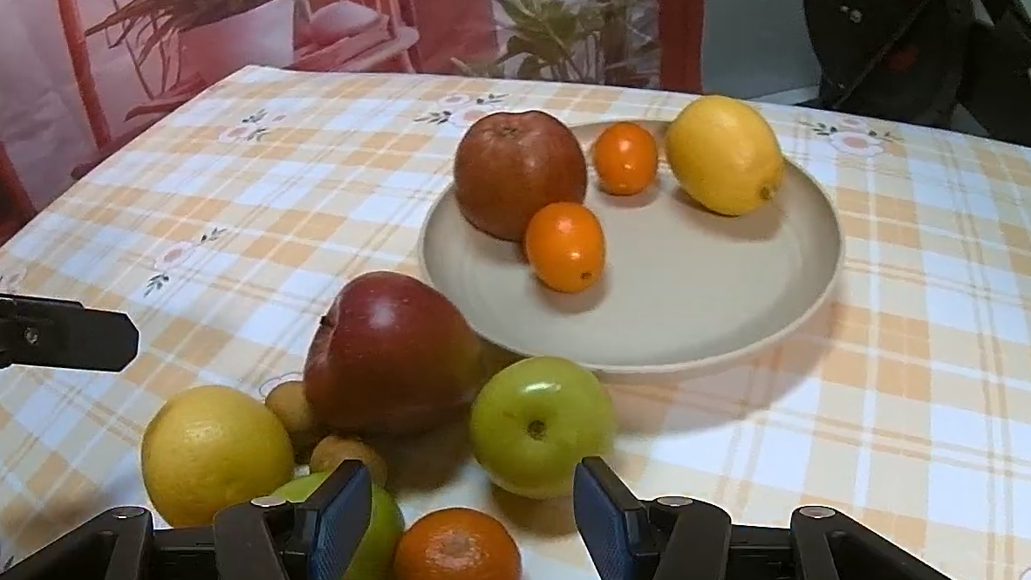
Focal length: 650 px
1. If this photo were turned upside down, which would then appear higher in it: the red apple at pixel (x=390, y=356) or the lemon?
the red apple
2. Rotate this image 180 degrees: would the mandarin at pixel (x=457, y=569) then appear higher than the lemon?
yes
3. Which word wrongly describes where the mandarin at pixel (x=457, y=569) is relative to the lemon, right or left?
right
4. In Hebrew reading order, which of the red apple at pixel (x=390, y=356) or the lemon would be read last?
the red apple
5. Calling sorted(objects, key=lambda o: o.y) on pixel coordinates with y pointing down, which is last, the mandarin at pixel (x=457, y=569) or the brownish apple at pixel (x=521, y=173)?
the mandarin
